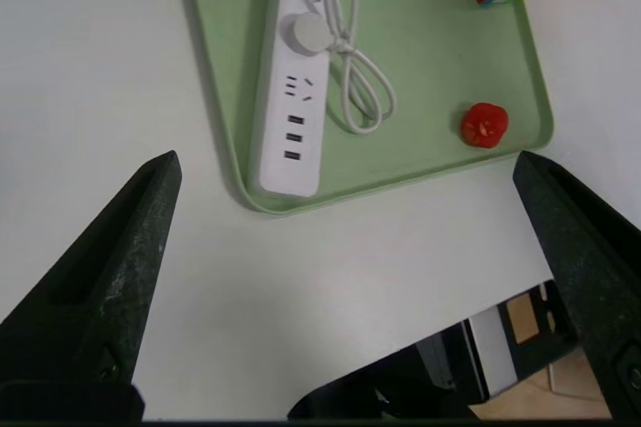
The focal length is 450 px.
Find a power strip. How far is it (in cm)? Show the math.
Location: (291, 100)
Edge pixels: (261, 58), (329, 64)
Apparent size = √((329 − 261)² + (64 − 58)²) = 68 px
True size ≈ 5.5 cm
Distance = focal length × true size ÷ apparent size = 450 × 5.5 ÷ 68 = 36.4 cm
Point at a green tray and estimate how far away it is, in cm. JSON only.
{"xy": [451, 49], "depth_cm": 47.3}
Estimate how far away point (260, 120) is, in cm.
34.7
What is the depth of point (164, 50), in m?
0.345
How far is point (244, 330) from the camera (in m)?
0.342
